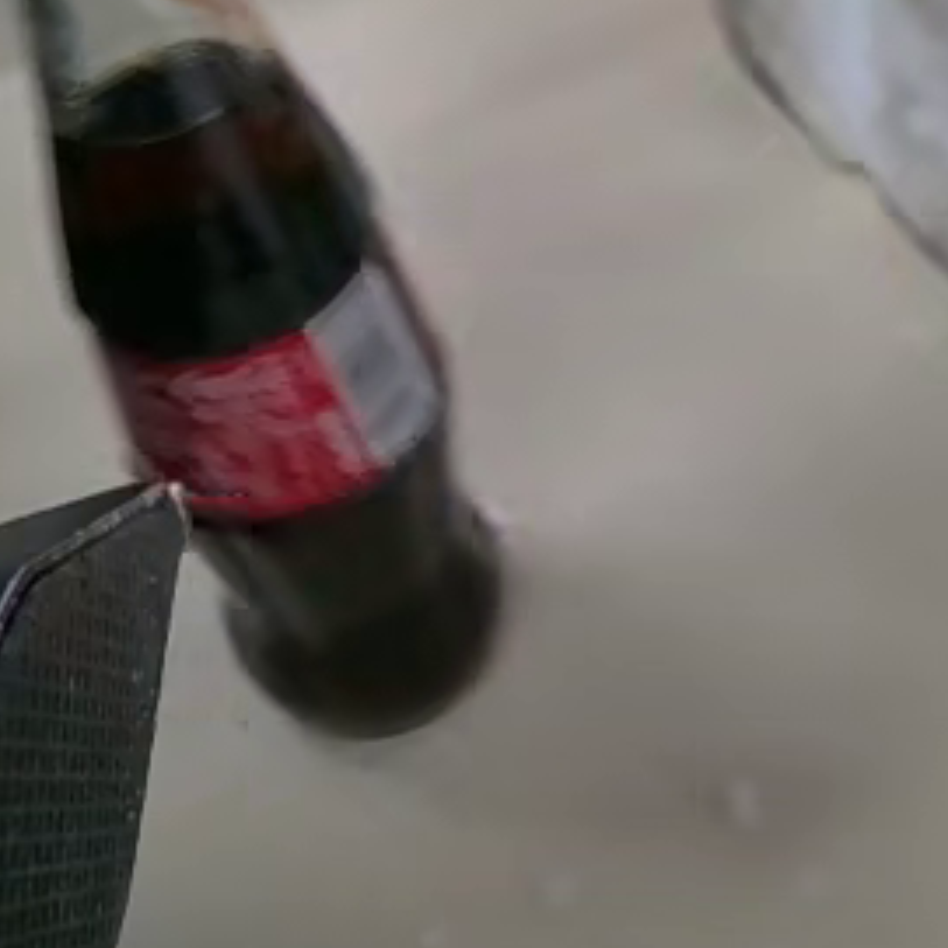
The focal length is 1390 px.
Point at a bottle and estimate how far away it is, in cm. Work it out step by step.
Position in the image: (236, 274)
Endpoints: (77, 305), (369, 189)
Apparent size = sqrt((369 - 77)**2 + (305 - 189)**2) = 314 px
Actual size ~ 4.6 cm
Distance = focal length * actual size / apparent size = 1390 * 4.6 / 314 = 20.4 cm
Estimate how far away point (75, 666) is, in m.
0.080
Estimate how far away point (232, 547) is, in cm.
22.5
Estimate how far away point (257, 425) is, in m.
0.204
